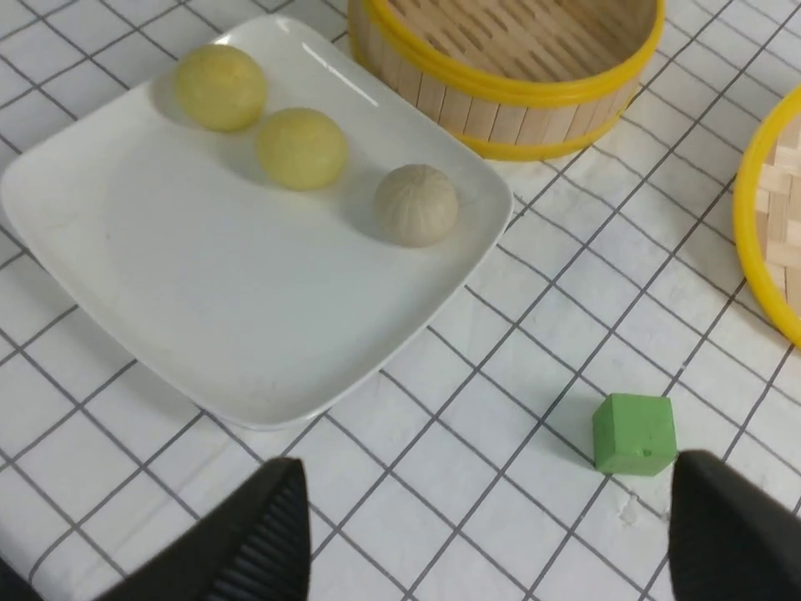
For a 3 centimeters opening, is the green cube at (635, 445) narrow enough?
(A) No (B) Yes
A
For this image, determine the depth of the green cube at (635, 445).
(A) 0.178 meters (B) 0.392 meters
B
